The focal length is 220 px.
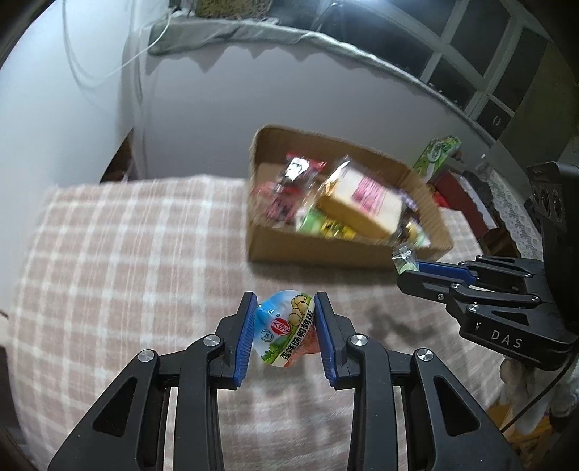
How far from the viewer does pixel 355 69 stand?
0.490m

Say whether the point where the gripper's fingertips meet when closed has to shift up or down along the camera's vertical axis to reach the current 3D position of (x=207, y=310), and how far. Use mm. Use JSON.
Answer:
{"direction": "down", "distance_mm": 27}

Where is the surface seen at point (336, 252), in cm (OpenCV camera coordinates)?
(4.9, 1.1, 20.8)

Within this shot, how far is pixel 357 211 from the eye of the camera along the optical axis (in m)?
0.254

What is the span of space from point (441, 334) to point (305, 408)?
8.10 inches

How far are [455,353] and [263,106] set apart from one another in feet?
2.378

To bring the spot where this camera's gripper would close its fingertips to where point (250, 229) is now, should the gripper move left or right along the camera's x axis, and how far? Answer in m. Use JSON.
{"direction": "left", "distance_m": 0.029}

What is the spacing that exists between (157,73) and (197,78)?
4.78 inches

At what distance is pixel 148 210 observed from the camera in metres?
0.223

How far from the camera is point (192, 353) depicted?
0.068 meters

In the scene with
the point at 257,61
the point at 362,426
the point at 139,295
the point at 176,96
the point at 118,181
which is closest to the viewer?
the point at 362,426

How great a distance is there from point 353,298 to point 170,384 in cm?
20.4

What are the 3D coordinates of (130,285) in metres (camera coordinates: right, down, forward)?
(-0.149, 0.043, 0.175)

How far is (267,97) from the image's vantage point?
549 mm

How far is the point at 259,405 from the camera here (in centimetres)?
14.8

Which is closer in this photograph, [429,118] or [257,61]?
[257,61]

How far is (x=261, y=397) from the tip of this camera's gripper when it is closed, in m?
0.100

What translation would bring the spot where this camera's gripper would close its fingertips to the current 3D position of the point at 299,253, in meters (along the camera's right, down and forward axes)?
(0.014, -0.024, 0.077)

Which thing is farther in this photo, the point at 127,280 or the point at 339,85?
the point at 339,85

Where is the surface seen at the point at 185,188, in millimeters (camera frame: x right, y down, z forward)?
(-124, -66, 252)

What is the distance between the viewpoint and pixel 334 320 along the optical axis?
0.093m

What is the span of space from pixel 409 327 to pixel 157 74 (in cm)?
77.0

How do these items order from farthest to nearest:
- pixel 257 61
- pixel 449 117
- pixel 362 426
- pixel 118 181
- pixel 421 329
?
1. pixel 449 117
2. pixel 118 181
3. pixel 257 61
4. pixel 421 329
5. pixel 362 426

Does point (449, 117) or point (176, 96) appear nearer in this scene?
point (176, 96)

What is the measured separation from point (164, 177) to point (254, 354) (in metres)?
0.766

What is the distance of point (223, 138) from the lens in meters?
0.641

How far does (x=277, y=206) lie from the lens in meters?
0.220
